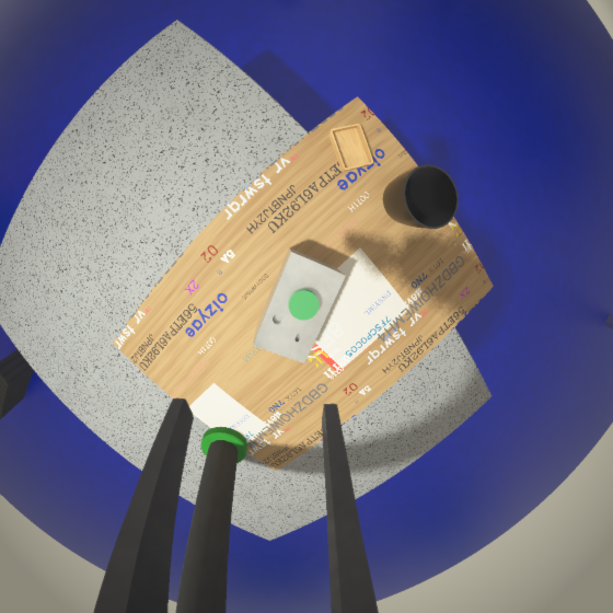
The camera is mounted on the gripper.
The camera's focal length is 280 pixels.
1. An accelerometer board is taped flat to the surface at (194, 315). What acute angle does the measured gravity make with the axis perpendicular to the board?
0 deg.
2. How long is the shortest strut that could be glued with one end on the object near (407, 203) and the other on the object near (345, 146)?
38 millimeters.
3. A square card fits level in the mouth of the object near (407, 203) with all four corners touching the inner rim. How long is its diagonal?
79 millimeters.
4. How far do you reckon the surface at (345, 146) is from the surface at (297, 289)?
225 millimeters.
